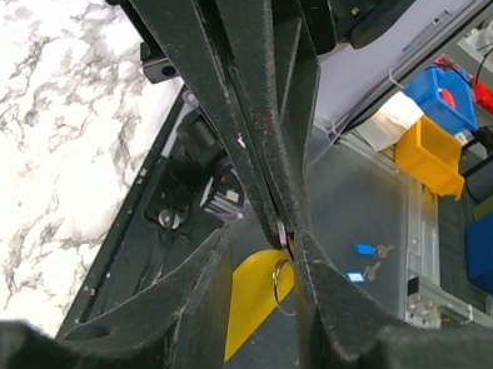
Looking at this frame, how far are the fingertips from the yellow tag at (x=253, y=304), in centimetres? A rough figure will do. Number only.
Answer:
2
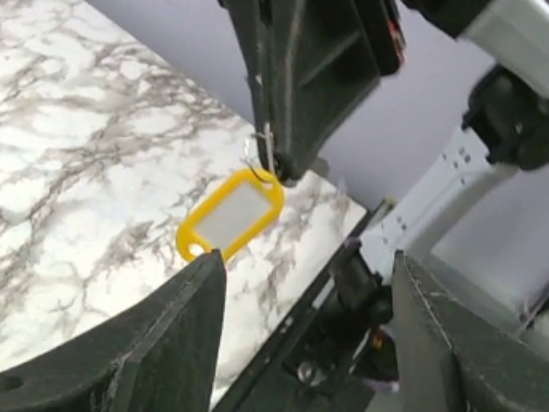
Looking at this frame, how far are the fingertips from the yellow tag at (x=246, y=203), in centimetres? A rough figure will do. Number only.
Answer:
8
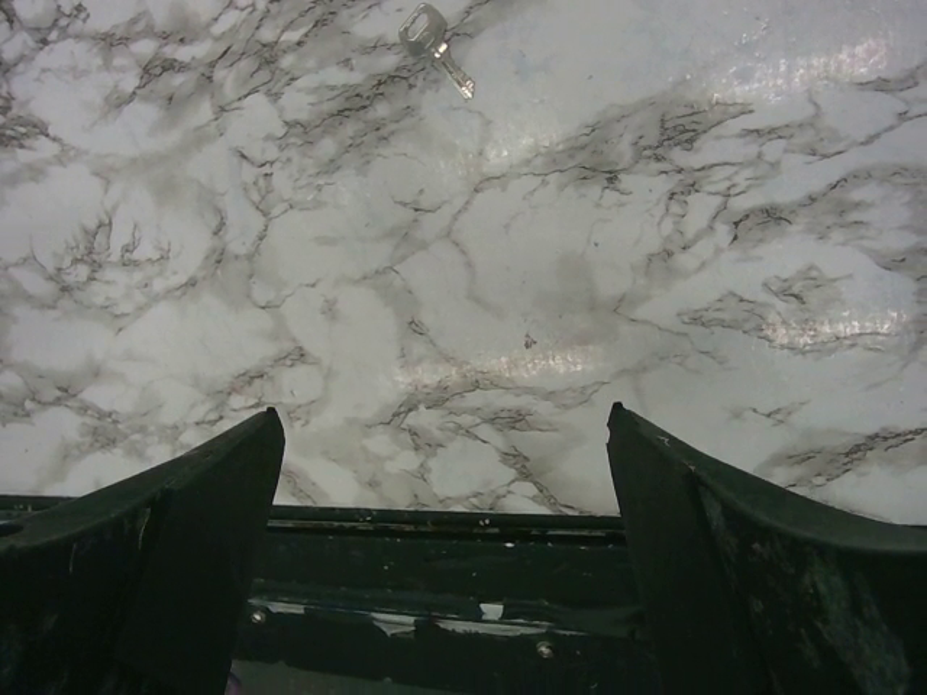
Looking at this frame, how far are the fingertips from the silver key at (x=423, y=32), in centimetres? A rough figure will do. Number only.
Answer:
24
